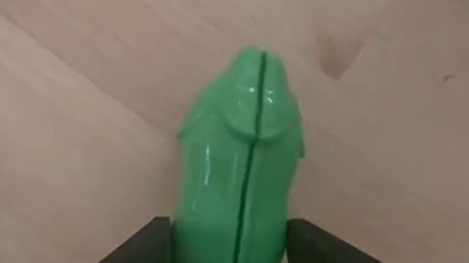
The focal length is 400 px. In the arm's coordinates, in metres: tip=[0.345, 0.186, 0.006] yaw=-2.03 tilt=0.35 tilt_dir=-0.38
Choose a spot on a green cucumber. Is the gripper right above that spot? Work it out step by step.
Green cucumber: at (235, 191)
Going straight down, the gripper lands at: (236, 229)
Gap right in the picture ≈ 0.000 m
Gap up in the picture ≈ 0.012 m
Picture right, in the arm's axes = (cos(yaw), sin(yaw)) = (cos(-2.03), sin(-2.03)) = (-0.443, -0.896)
Picture up, in the arm's axes = (-sin(yaw), cos(yaw)) = (0.896, -0.443)
Move = gap right · picture right + gap up · picture up = 0.000 · (-0.443, -0.896) + 0.012 · (0.896, -0.443) = (0.011, -0.005) m
New position = tip + move = (0.345, 0.186) + (0.011, -0.005) = (0.356, 0.181) m
Length of the move = √(0.011² + (-0.005)²) = 0.012 m
Lined up (within 0.02 m)? 0.012 < 0.02, so yes
